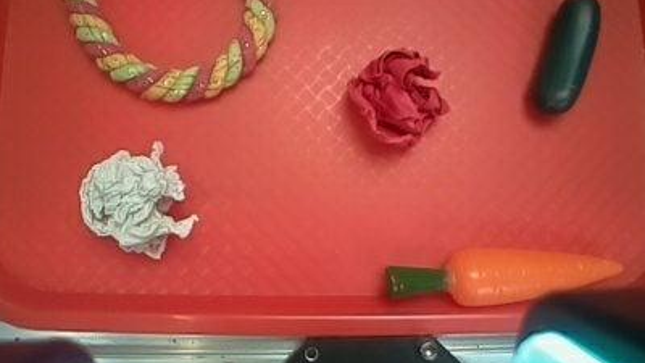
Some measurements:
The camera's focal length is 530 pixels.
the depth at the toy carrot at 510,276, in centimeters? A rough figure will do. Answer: 26 centimeters
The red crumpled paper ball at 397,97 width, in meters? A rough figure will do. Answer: 0.04 meters
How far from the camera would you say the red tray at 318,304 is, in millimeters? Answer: 277 millimeters
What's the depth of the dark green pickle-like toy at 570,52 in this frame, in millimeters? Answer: 279 millimeters
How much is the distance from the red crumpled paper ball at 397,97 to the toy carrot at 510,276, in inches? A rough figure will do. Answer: 4 inches
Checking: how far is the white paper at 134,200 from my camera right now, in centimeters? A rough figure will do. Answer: 25 centimeters
